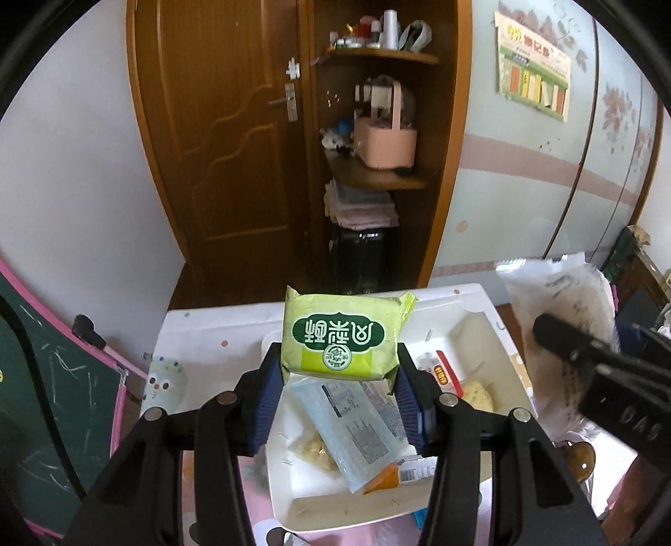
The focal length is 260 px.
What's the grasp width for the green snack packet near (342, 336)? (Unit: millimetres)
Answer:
About 49 millimetres.
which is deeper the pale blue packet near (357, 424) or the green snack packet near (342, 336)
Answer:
The pale blue packet is further.
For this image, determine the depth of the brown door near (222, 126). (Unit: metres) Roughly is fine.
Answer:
Close to 1.00 metres.
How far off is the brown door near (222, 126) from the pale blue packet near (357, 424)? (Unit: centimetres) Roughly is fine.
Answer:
Straight line: 131 centimetres.
